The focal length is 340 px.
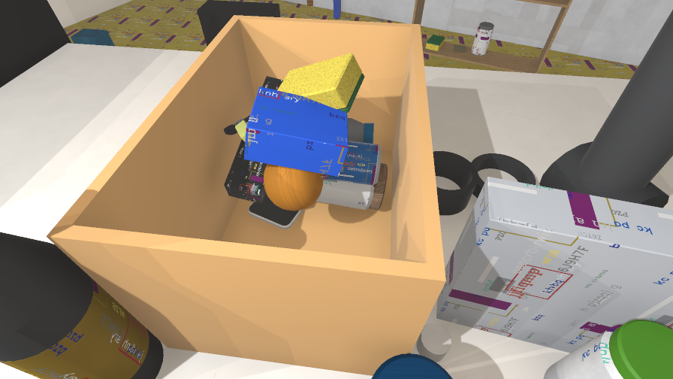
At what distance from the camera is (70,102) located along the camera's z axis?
0.72 metres

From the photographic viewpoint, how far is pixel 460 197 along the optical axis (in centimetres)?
48.7

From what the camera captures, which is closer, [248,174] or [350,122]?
[248,174]

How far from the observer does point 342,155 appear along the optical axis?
339 mm

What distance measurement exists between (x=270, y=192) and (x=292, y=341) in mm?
152

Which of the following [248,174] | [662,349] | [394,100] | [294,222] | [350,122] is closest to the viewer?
[662,349]

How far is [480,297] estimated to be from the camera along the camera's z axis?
13.76 inches

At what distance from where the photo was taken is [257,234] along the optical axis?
0.49 metres

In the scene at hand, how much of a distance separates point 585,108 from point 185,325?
2.690 ft

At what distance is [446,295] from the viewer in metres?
0.38

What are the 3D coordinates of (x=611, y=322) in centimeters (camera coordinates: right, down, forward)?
(25.9, 12.6, 32.1)

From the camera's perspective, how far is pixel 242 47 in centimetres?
49.6

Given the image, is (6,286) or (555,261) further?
(555,261)

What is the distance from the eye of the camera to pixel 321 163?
347 millimetres

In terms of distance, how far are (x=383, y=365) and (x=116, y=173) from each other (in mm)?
263

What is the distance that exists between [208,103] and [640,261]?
440 mm

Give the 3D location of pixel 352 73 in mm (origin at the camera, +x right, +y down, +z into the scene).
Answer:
(18, -130, 379)

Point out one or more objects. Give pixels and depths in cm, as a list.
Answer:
- sponge (327, 82): 36.6 cm
- cylinder (433, 342): 36.4 cm
- box (296, 133): 32.7 cm
